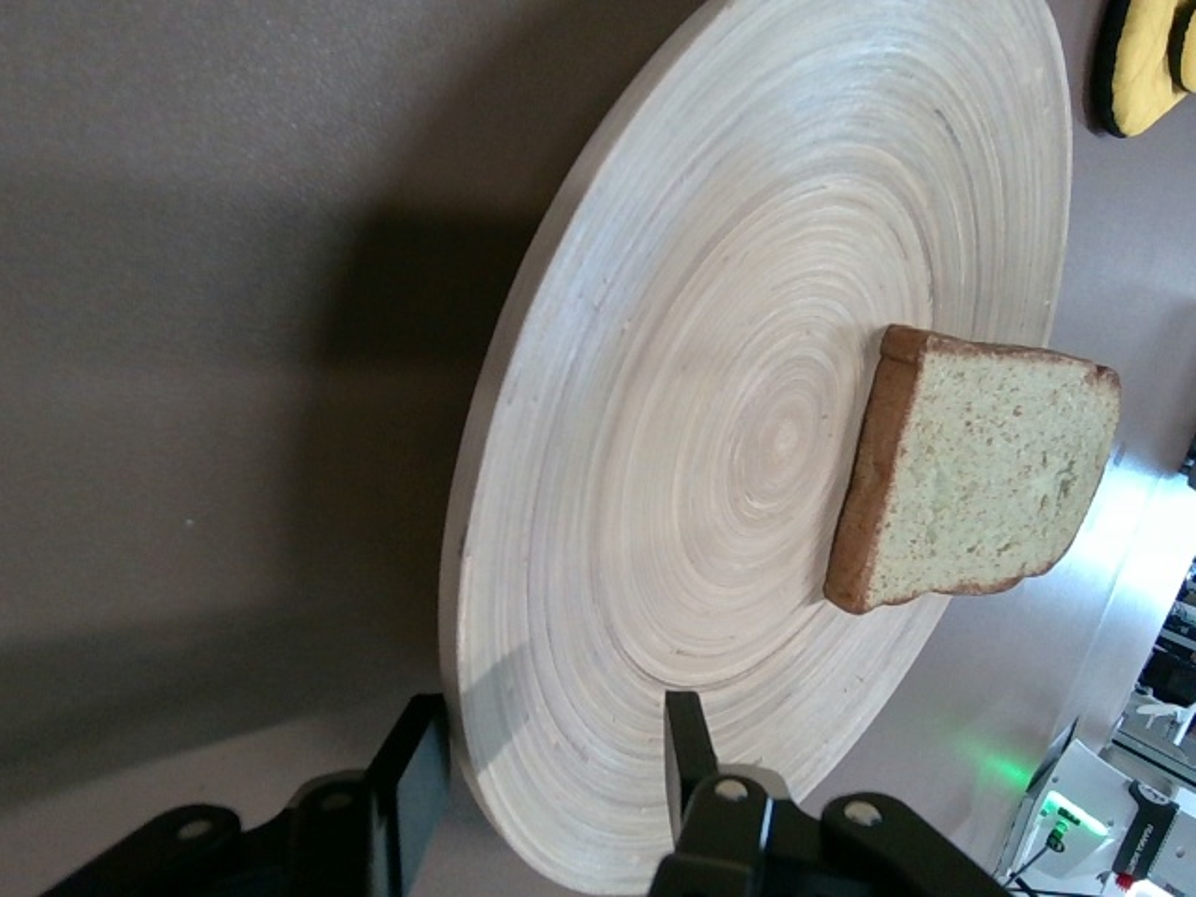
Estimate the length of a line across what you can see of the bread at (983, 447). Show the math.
Real size ≈ 10.7 cm
Opposite edges: (948, 592), (1008, 346)
Size in pixels = sqrt((1008 - 948)^2 + (592 - 346)^2) = 253 px
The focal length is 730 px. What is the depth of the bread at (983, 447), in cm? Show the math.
Depth = focal length * real size / size in pixels = 730 * 10.7 / 253 = 30.9 cm
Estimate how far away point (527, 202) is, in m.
0.168
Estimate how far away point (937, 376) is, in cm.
26.4
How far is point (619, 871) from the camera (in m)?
0.220
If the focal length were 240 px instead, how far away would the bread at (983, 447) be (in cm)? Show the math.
Depth = focal length * real size / size in pixels = 240 * 10.7 / 253 = 10.2 cm
